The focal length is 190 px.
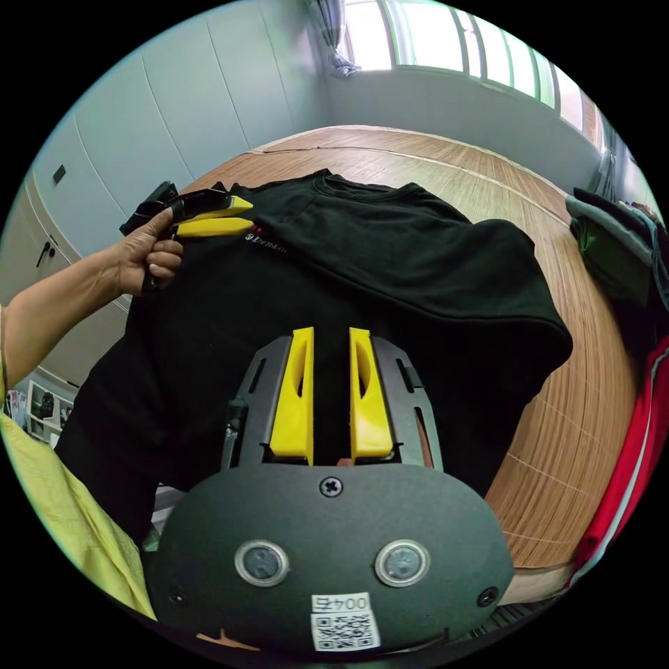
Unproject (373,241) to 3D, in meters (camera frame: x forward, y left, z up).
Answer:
(0.374, -0.087, 0.205)

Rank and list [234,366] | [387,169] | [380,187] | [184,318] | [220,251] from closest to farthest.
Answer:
1. [234,366]
2. [184,318]
3. [220,251]
4. [380,187]
5. [387,169]

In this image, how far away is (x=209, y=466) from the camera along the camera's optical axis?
8.99 inches

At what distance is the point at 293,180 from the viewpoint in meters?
0.607

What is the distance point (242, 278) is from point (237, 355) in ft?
0.567

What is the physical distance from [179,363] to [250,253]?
28.2 cm

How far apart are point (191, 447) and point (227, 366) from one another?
152 millimetres

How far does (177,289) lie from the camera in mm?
380

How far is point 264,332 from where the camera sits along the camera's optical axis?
303 millimetres

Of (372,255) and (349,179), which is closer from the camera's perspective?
(372,255)

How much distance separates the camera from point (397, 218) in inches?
16.33

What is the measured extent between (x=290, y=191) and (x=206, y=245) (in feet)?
1.135

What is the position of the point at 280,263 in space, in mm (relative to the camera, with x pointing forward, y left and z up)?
(375, 104, 156)

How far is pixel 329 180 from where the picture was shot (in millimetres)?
545

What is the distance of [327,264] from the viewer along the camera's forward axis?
336 mm

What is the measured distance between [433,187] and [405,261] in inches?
19.05

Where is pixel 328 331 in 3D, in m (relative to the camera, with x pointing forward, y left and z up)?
(0.285, 0.004, 0.013)

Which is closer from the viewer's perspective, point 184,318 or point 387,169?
point 184,318

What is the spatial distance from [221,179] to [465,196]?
4.400 ft

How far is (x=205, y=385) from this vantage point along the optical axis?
0.276 m

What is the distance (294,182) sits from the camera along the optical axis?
1.950ft

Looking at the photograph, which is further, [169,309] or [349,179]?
[349,179]

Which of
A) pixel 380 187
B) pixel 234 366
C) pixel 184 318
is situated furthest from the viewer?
pixel 380 187
